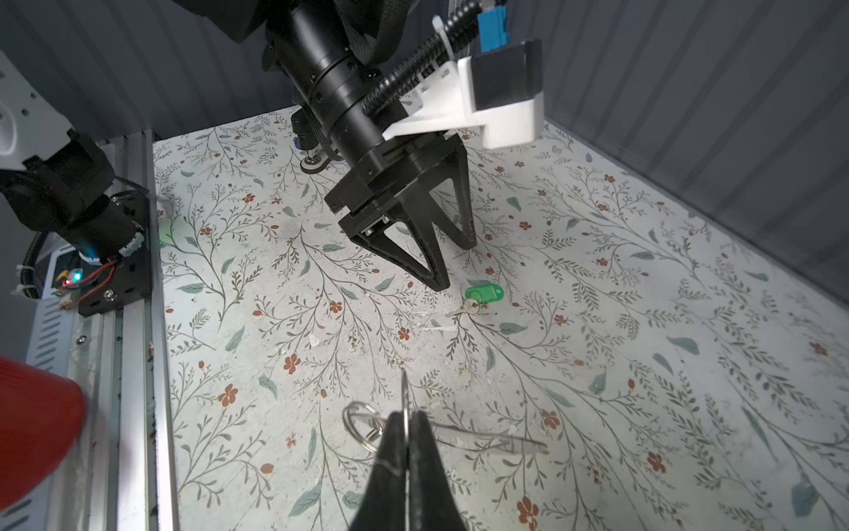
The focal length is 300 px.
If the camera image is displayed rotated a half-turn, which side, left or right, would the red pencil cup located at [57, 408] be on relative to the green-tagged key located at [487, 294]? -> Right.
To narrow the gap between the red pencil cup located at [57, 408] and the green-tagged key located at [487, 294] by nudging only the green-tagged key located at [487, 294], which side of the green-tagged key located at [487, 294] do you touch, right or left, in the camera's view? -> Right.
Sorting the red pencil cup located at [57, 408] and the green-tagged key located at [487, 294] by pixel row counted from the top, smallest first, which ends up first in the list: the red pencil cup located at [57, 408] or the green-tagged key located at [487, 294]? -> The green-tagged key.
